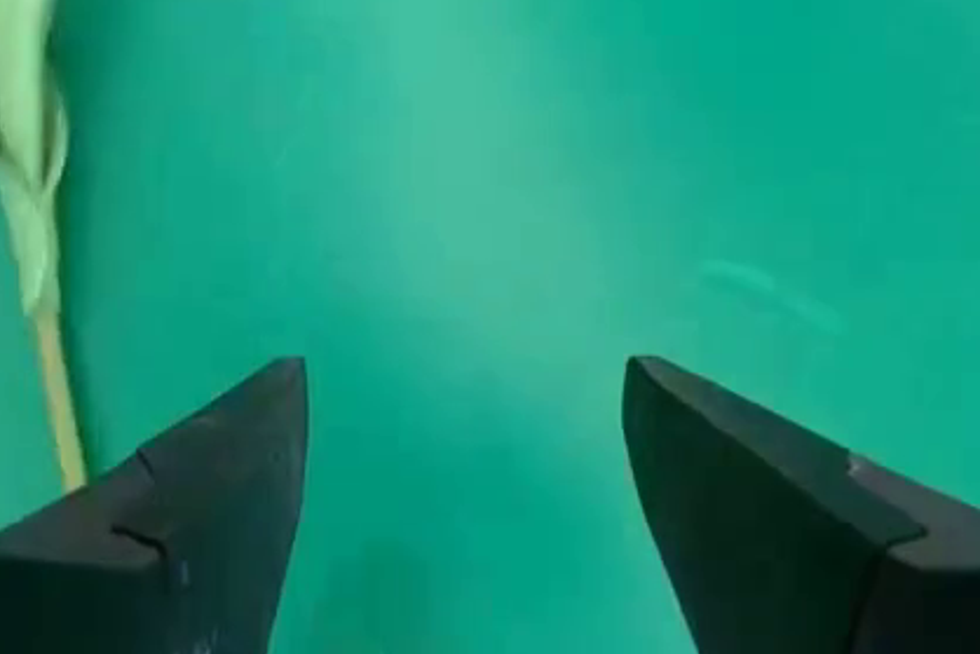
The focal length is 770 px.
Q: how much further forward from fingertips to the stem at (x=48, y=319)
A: About 5.5 cm along the axis.
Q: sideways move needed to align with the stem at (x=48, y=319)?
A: Should be 8.6 cm left.
